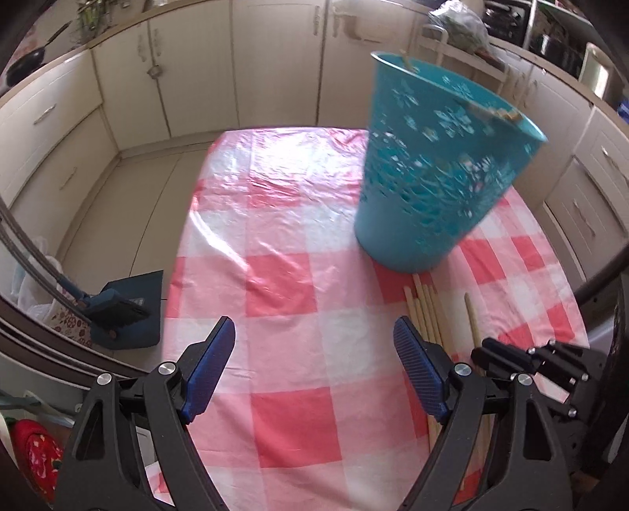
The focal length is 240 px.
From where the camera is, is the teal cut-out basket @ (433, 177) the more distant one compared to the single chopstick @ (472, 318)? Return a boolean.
false
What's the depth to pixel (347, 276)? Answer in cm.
20.0 centimetres
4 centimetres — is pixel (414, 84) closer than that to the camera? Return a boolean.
false
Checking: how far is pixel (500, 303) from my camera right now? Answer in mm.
190 millimetres
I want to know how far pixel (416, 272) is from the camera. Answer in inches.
8.0 inches
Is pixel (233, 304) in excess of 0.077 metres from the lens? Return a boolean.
true
